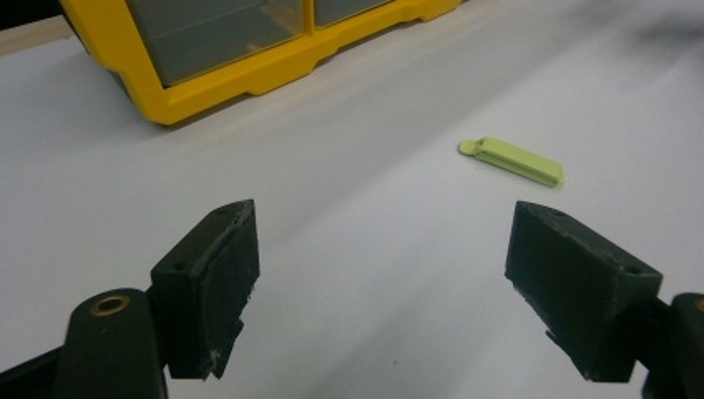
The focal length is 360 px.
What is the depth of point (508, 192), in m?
0.23
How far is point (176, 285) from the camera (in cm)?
6.5
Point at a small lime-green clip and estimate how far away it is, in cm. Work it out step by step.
Pixel: (490, 150)
Opposite edges: (463, 140), (564, 178)
Size in pixels = √((564 - 463)² + (178 - 140)²) = 108 px
Actual size ≈ 6.7 cm
Distance from the camera = focal length × actual size / size in pixels = 360 × 6.7 / 108 = 22.3 cm
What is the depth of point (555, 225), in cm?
8.3
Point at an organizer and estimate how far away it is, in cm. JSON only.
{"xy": [195, 54], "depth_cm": 23.5}
